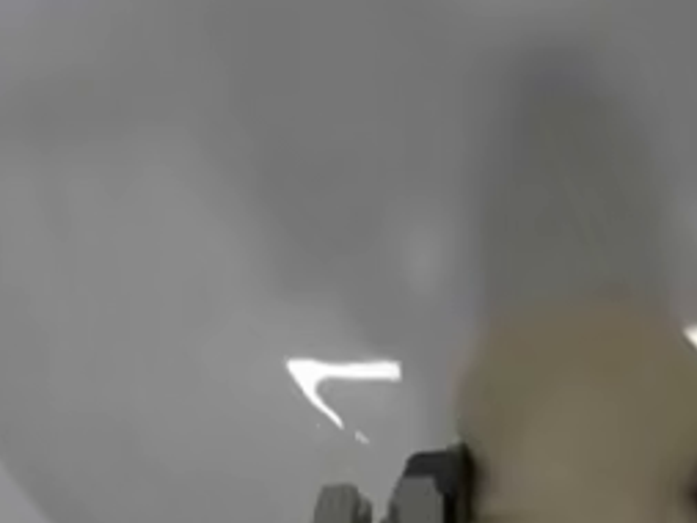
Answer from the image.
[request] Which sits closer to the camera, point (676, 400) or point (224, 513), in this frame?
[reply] point (676, 400)
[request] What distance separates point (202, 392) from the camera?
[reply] around 259mm
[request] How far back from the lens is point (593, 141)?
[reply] around 242mm
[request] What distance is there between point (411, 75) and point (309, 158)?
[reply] around 36mm
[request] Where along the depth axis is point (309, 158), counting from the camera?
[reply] around 253mm
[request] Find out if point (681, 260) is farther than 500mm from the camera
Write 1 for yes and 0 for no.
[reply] 0
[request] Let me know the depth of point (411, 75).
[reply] around 247mm
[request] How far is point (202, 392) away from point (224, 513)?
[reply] around 33mm
